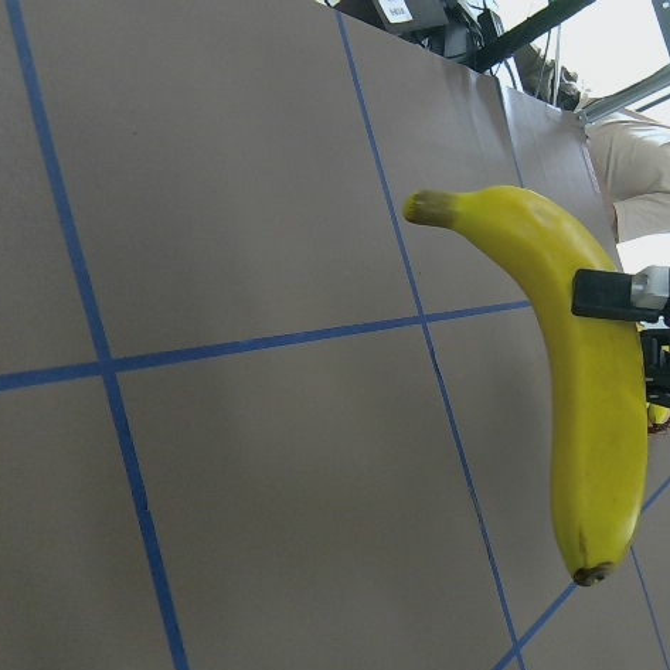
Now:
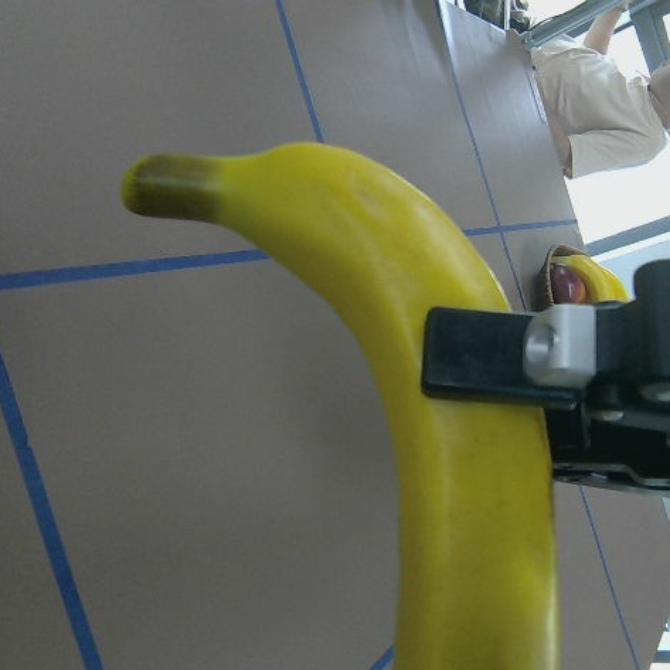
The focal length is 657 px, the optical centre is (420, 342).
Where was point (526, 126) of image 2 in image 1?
[579, 196]
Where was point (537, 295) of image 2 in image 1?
hidden
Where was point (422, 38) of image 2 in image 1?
[485, 122]
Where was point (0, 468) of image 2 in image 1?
[127, 529]
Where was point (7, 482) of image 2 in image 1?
[132, 542]
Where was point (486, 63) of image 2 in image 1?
[543, 140]
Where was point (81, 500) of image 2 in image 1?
[190, 560]
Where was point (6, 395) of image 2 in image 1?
[134, 464]
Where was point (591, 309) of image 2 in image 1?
moved
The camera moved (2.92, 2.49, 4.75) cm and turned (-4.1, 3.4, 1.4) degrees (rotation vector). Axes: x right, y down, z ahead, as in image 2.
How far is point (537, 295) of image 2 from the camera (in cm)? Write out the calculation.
Same point in image 1: hidden, so can't triangulate
Depth by eye ≈ 112.3 cm
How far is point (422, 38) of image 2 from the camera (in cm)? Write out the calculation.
Same point in image 1: (485, 122)
Lens distortion: small
Corrected for the turn = (485, 122) rotated by (4.1, -3.4, -1.4) degrees = (441, 68)
Shift in y = 68 - 38 = 30 px
Pixels from centre = 68 - 342 = -274 px
Depth = (focal length × move down - pixels from centre × move ahead) / shift = (657 × 2.49 - (-274) × 4.75) / 30 = (1635.93 - (-1301.5)) / 30 = 2937.43 / 30 = 97.9 cm
